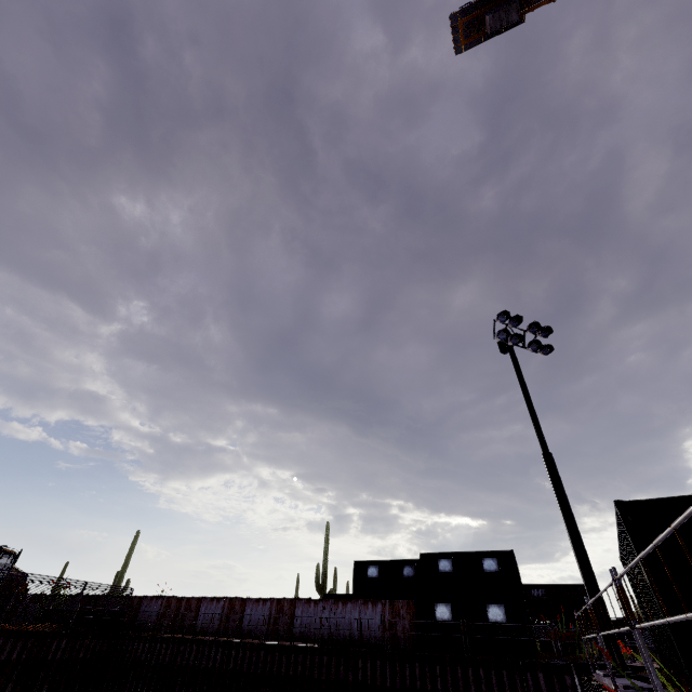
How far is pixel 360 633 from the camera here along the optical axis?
2069 cm

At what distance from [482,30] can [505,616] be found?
48996mm

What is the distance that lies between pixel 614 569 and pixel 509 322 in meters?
11.5

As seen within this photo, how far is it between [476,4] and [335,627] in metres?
53.2

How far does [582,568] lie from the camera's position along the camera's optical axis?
9992 mm

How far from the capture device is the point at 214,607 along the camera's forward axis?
25031 millimetres

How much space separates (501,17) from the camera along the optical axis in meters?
32.0

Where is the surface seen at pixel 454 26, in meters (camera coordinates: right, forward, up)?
(10.83, 34.47, 31.83)

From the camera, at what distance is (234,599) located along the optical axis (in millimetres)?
24812

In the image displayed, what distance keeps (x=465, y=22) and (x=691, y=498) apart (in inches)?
1779

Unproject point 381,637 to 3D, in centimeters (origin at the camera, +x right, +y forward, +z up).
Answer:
(205, 2016, -1698)

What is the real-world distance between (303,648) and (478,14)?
2084 inches

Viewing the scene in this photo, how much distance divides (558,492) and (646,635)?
116 feet

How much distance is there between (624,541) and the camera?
7043 millimetres

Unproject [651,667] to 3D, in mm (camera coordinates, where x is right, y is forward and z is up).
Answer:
(3535, 4004, -3722)

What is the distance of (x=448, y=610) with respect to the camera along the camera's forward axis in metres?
19.7

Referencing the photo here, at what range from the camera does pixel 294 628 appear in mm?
22172

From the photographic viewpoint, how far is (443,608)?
1986cm
